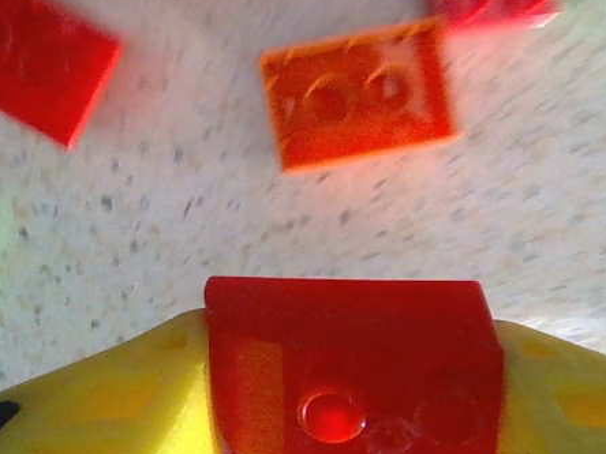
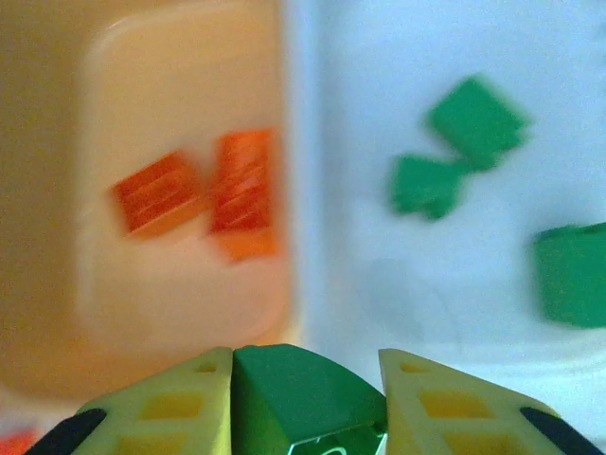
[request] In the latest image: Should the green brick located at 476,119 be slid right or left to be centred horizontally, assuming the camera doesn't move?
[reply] Left
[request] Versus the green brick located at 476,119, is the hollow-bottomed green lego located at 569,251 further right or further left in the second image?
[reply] Right
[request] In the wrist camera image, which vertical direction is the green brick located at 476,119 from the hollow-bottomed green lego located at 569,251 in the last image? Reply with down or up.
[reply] Up
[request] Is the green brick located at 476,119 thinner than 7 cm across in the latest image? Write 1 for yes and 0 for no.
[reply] 1
